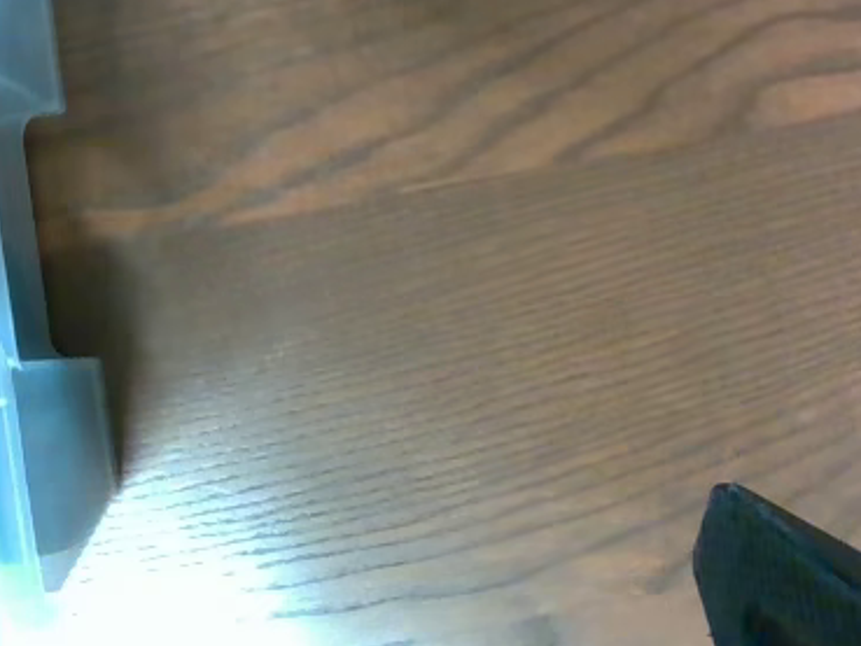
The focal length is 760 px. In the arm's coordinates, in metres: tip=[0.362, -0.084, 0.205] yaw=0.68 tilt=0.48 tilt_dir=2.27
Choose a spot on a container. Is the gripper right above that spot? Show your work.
Container: pixel (40, 469)
Going straight down, the gripper lands at: (328, 379)
Offset right in the picture ≈ -0.076 m
Offset up in the picture ≈ -0.014 m
Picture right, in the arm's axes = (cos(yaw), sin(yaw)) = (cos(0.68), sin(0.68)) = (0.778, 0.629)
Picture up, in the arm's axes = (-sin(yaw), cos(yaw)) = (-0.629, 0.778)
Move = offset right × picture right + offset up × picture up = -0.076 × (0.778, 0.629) + (-0.014) × (-0.629, 0.778) = (-0.050, -0.059) m
Goal = tip + move = (0.362, -0.084) + (-0.050, -0.059) = (0.312, -0.143) m
Length of the move = √((-0.050)² + (-0.059)²) = 0.077 m
Lined up (within 0.02 m)? 0.077 ≥ 0.02, so no
